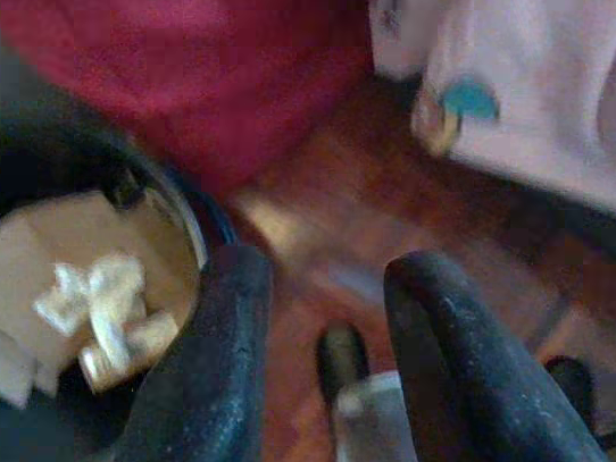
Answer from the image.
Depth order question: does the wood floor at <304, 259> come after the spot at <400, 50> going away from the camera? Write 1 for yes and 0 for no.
1
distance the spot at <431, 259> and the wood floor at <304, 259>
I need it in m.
0.560
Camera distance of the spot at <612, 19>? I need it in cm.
27.5
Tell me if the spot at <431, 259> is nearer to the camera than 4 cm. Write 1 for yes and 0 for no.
0
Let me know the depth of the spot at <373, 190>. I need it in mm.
657
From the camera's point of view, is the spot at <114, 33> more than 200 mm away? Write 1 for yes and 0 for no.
1
